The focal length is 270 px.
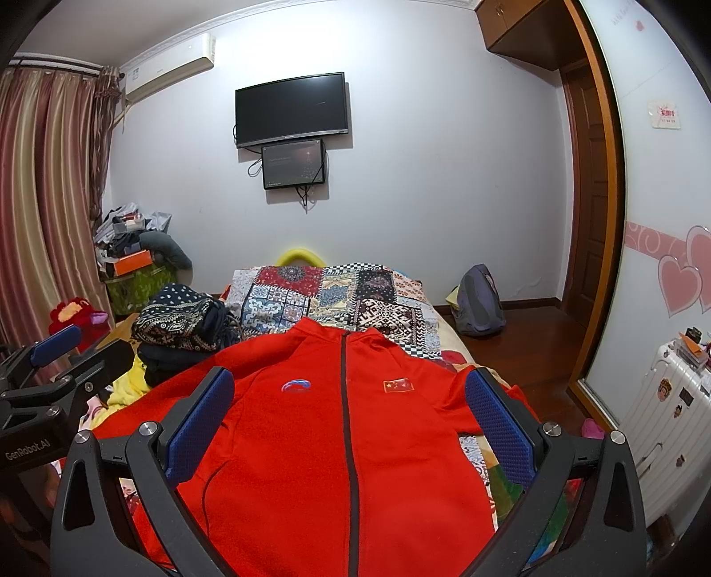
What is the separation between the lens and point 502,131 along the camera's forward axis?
134.2 cm

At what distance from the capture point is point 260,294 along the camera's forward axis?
0.884 meters

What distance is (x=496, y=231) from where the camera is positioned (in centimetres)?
160.9

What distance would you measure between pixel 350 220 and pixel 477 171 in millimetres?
886

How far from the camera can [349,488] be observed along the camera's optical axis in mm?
255

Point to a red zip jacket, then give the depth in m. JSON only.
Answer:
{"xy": [337, 444], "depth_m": 0.348}

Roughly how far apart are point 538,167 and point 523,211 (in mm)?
369

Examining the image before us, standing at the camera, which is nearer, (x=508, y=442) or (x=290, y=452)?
(x=508, y=442)

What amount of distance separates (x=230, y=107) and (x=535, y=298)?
2594 mm

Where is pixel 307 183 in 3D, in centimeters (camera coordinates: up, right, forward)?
(66.0, -22.7, 149.2)

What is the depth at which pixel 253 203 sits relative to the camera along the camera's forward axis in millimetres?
1596

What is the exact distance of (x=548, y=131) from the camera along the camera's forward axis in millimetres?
1291

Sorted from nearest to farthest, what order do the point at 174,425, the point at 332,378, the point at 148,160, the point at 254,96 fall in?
the point at 174,425 → the point at 332,378 → the point at 254,96 → the point at 148,160

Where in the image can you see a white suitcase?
(666,421)

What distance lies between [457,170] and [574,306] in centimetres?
134.0

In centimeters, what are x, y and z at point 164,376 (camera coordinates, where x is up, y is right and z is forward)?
(-18.0, -40.5, 49.1)

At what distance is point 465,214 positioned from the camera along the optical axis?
158.1 centimetres

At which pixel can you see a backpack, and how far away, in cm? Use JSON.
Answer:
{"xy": [480, 306], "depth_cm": 150.7}

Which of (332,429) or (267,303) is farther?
(267,303)

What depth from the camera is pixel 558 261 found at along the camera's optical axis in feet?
5.437
